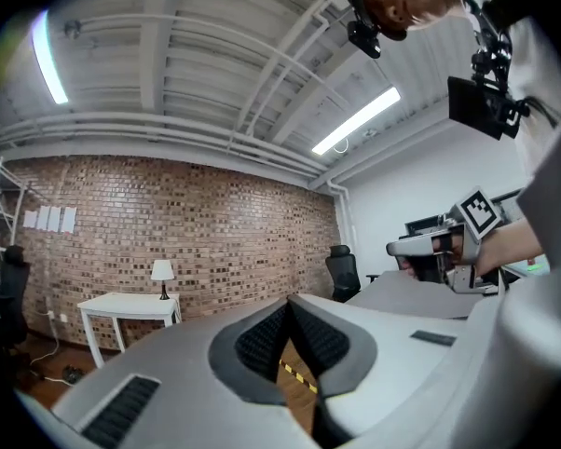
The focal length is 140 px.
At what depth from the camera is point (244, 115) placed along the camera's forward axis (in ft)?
4.336

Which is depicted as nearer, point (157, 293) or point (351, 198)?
point (157, 293)

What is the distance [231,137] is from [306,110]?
2.936 feet

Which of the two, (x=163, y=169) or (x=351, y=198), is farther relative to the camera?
(x=351, y=198)

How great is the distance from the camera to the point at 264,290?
1.746 m

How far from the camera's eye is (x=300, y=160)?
203.2 centimetres

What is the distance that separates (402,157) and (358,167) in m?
0.820

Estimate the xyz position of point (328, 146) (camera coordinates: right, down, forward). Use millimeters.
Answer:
(583, -952, 1555)

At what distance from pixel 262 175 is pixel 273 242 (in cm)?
104.5

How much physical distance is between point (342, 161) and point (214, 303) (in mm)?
2753

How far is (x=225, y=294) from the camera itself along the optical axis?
4.841ft

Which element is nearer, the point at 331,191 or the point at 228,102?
the point at 228,102

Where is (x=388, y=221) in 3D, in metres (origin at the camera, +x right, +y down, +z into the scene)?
(1.804, -0.062, 2.038)

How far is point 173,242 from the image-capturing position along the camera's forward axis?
1311mm

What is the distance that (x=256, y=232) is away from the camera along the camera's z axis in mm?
1889

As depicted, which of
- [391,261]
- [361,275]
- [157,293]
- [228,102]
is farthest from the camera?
[361,275]

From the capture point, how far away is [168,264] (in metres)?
1.044

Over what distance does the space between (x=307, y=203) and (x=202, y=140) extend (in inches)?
75.35

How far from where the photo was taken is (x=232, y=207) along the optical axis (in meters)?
1.776

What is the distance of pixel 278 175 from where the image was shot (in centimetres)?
230.1

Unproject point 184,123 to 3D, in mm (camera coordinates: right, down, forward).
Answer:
(-1020, -1081, 1142)

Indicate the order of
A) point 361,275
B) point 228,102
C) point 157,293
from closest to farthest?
point 157,293 → point 228,102 → point 361,275

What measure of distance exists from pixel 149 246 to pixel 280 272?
1654 mm
